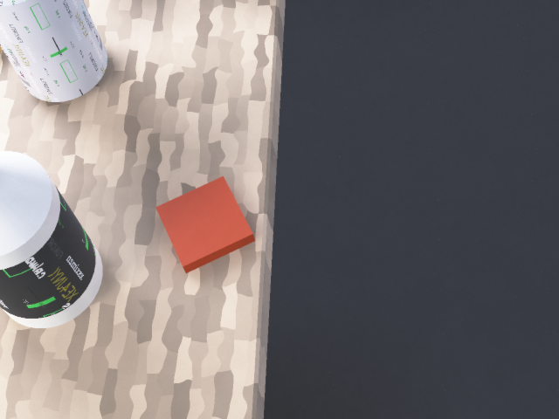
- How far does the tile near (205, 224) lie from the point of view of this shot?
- About 602 millimeters
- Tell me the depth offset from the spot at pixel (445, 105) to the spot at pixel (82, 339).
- About -1005 millimeters
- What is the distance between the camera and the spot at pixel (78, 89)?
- About 661 millimeters
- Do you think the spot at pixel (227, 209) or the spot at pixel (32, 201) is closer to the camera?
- The spot at pixel (32, 201)
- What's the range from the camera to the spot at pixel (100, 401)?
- About 565 millimeters
